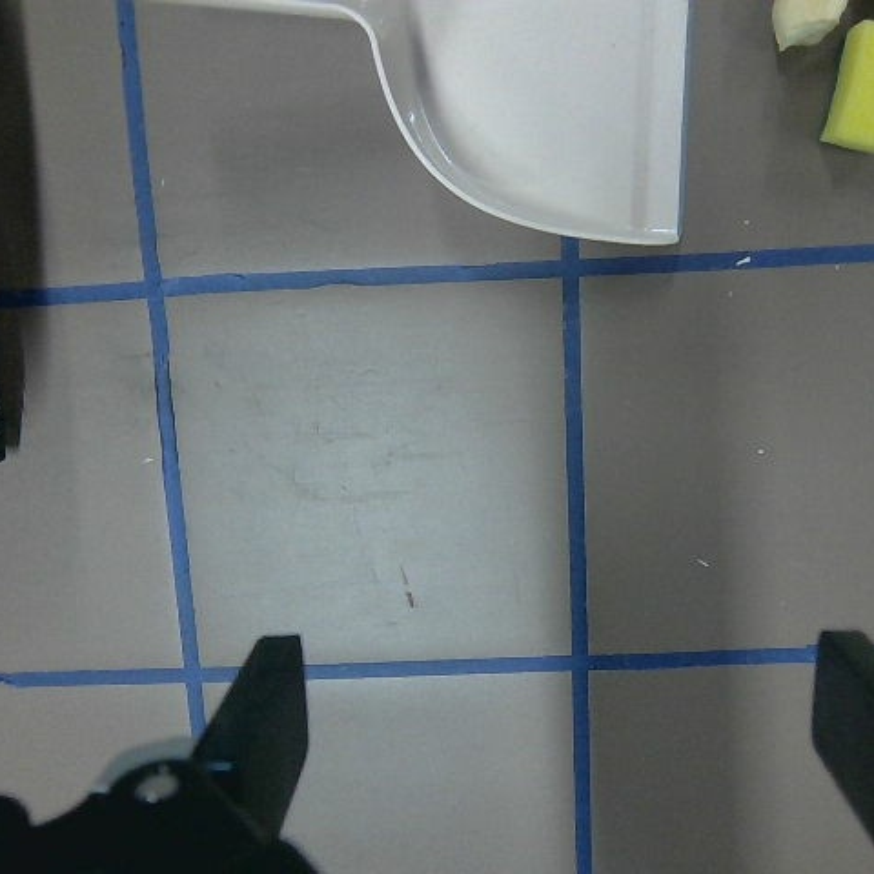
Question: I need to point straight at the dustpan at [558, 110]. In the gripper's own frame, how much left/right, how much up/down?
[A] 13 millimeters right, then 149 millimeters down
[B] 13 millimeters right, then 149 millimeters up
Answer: [B] 13 millimeters right, then 149 millimeters up

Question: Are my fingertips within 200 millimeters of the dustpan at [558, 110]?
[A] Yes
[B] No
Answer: [B] No

